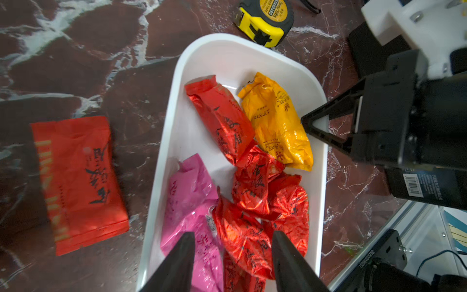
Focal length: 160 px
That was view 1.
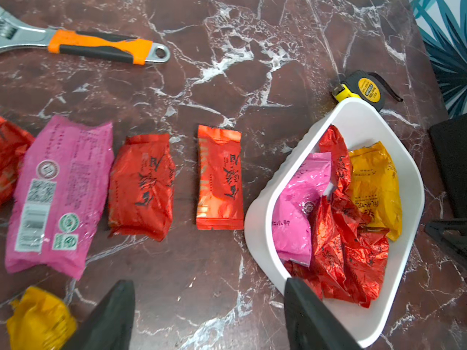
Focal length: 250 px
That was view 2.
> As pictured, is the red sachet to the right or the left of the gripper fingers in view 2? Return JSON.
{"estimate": "left"}
